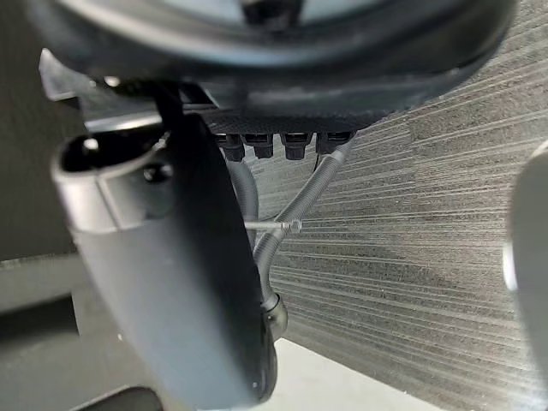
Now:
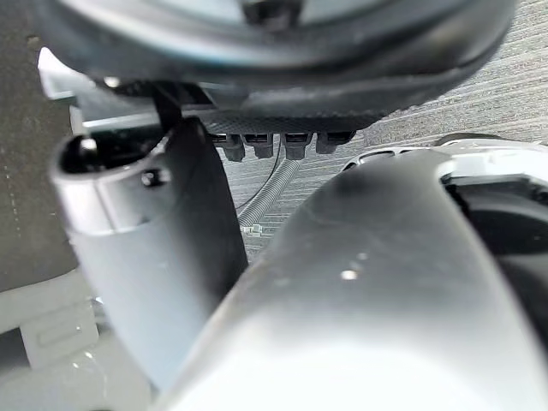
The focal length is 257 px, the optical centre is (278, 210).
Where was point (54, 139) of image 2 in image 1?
hidden
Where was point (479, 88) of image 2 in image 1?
[541, 67]
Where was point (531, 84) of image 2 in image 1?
out of view
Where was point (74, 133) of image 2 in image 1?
hidden
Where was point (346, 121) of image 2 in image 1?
on the gripper
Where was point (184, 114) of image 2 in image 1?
on the gripper
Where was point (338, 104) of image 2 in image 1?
on the gripper
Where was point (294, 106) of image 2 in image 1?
on the gripper
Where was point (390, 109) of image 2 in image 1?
on the gripper
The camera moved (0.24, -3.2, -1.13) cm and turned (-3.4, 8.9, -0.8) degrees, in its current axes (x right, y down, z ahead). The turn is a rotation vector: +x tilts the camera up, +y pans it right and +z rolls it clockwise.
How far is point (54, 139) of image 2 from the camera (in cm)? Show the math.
In image 1: hidden, so can't triangulate
Depth by eye ≈ 17.5 cm
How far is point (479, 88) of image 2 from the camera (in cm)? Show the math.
In image 1: (541, 67)
Lens distortion: too large to triangulate
Depth by eye ≈ 46.5 cm
